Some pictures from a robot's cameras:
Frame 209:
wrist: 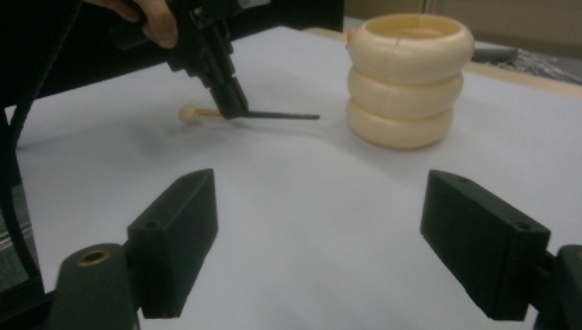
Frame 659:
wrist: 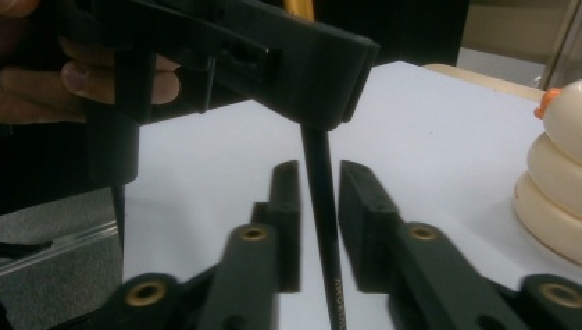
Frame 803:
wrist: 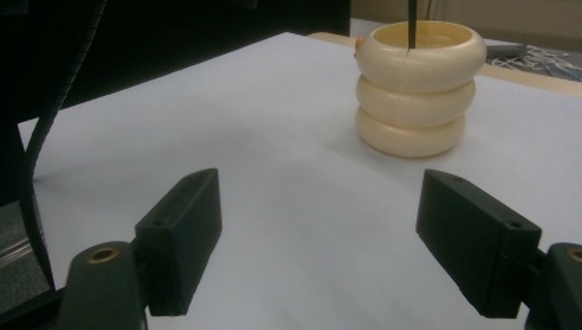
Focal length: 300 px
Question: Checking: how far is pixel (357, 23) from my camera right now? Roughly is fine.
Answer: 1.63 m

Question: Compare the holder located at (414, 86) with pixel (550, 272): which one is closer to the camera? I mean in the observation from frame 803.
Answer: pixel (550, 272)

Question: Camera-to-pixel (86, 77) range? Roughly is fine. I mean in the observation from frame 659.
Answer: 0.14 m

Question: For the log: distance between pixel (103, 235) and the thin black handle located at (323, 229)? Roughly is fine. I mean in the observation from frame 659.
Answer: 1.57 m

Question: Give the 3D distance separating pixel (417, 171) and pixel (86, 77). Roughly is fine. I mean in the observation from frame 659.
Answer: 0.27 m

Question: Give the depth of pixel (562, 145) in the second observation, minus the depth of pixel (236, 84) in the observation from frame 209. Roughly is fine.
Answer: -0.14 m

